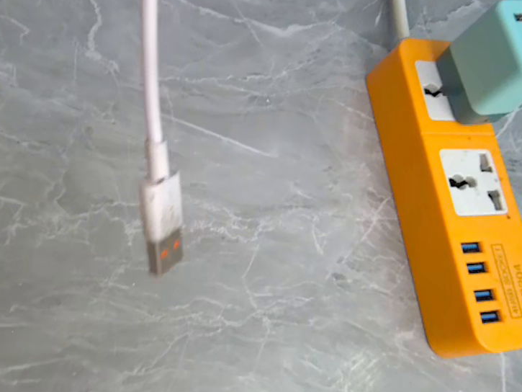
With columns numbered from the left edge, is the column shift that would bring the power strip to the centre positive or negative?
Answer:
negative
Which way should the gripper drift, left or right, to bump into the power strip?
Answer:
right
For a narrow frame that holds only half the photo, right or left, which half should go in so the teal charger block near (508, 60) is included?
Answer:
right
